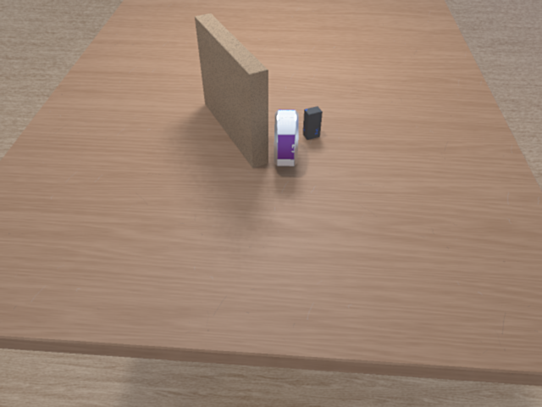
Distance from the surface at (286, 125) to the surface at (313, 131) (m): 0.109
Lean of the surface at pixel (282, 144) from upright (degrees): 24
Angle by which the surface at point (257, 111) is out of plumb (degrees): 0
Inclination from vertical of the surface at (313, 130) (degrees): 0
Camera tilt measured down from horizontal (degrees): 45
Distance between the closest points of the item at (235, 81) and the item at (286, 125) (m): 0.009
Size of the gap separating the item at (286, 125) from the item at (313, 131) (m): 0.022
